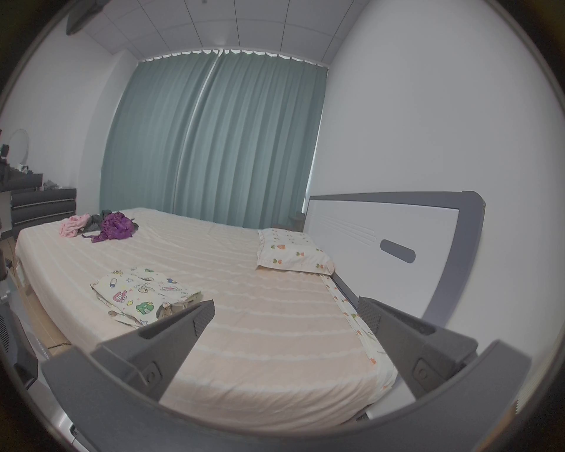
Input: What is the true 3D distance from pixel (226,200) to pixel (392,157)?
Output: Approx. 1.717 metres
Input: Estimate the camera's range to pixel (414,204).
Output: Approx. 0.359 metres
Input: depth check: pixel (200,169) beyond pixel (168,301)?
Output: Yes
Input: Now find how far pixel (168,301) is from pixel (288,146).
Output: Approx. 1.938 metres
Input: Which is closer to where the photo was taken from, pixel (226,200) or pixel (404,204)?
Output: Pixel (404,204)
Input: which is nearer, pixel (392,157) or pixel (288,146)
Output: Pixel (392,157)
Input: Next, the distance between pixel (404,204) and pixel (200,169).
Output: Approx. 2.005 metres
